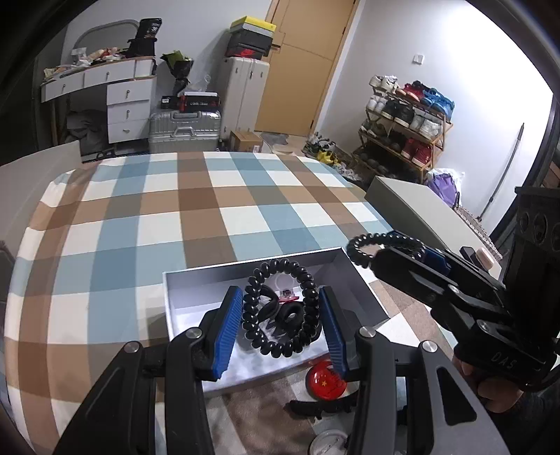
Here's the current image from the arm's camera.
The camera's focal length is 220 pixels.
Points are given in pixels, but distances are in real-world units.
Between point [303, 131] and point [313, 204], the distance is 223.4 cm.
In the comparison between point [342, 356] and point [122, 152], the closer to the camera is point [342, 356].
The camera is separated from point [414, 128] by 108.4 cm.
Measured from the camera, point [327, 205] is 41.6 cm away.
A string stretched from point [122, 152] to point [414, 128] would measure 205.3 cm.
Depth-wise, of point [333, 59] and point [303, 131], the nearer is point [333, 59].
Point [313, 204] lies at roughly 40.3 cm from the camera.
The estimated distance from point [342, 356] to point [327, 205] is 37.2 cm.
